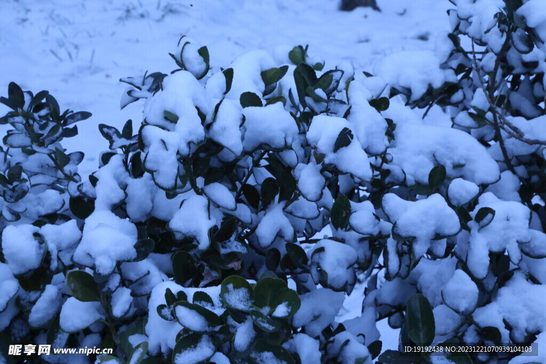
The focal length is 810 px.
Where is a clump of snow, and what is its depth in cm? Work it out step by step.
Location: (441, 152)
Opposite edges: (392, 144), (498, 167)
Span in pixels = sqrt((498 - 392)^2 + (167 - 144)^2) = 108 px
Physical span ≈ 12.7 cm
Depth = focal length * physical span / span in pixels = 810 * 12.7 / 108 = 95.2 cm
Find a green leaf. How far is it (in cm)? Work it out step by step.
Location: (419, 320)
Opposite edges: (416, 293), (424, 345)
Span in pixels = sqrt((424 - 416)^2 + (345 - 293)^2) = 53 px
Physical span ≈ 5.1 cm
Depth = focal length * physical span / span in pixels = 810 * 5.1 / 53 = 77.9 cm
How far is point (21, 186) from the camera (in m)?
0.902
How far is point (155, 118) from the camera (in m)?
0.801
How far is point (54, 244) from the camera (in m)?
0.828
